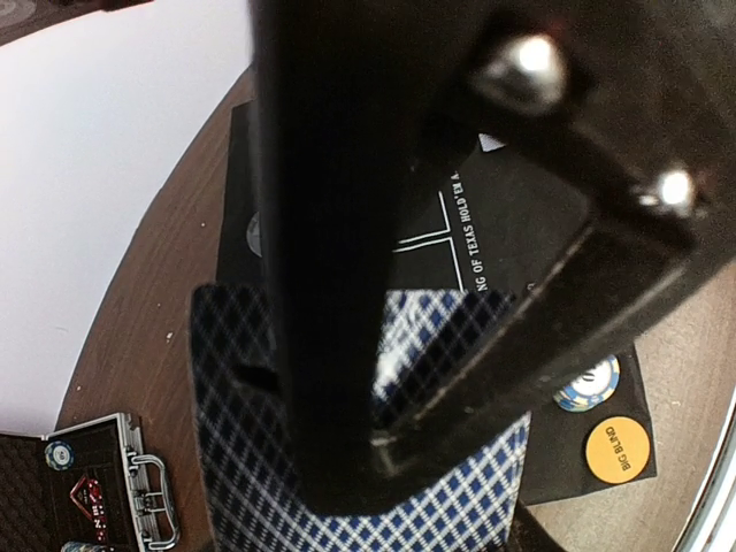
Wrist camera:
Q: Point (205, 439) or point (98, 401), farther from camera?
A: I think point (98, 401).
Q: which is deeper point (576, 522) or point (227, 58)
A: Point (227, 58) is further away.
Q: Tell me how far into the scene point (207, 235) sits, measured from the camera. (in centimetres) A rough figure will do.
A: 42cm or so.
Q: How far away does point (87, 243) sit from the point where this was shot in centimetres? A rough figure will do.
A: 42cm or so.
